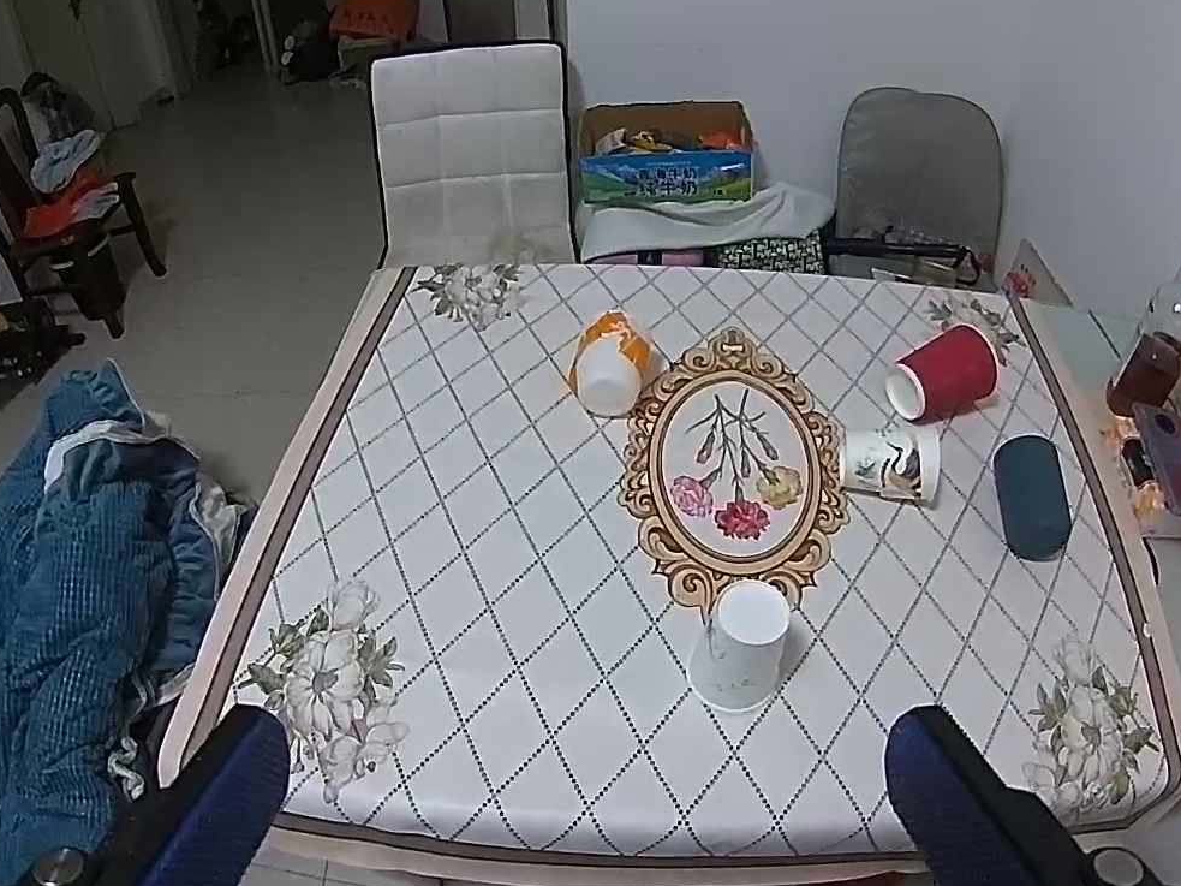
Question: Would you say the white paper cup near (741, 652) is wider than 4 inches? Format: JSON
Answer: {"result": false}

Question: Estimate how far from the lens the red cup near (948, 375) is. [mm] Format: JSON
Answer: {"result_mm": 636}

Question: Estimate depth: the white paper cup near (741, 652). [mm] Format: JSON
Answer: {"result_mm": 445}

